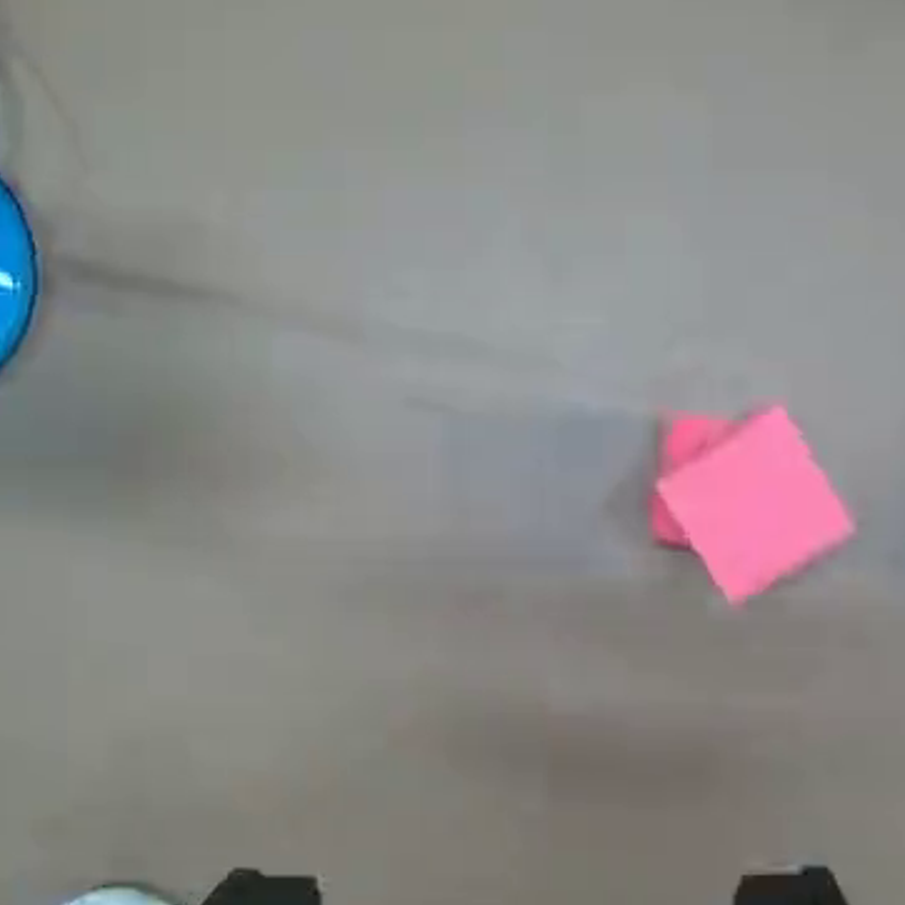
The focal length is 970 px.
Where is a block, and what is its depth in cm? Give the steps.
Position in the image: (756, 511)
Edges: (714, 440), (796, 571)
Span in pixels = √((796 - 714)² + (571 - 440)²) = 155 px
Real span ≈ 6.3 cm
Depth = focal length · real span / span in pixels = 970 · 6.3 / 155 = 39.4 cm
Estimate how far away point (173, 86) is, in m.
0.487
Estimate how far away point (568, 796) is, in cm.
53.5
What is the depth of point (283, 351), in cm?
50.4
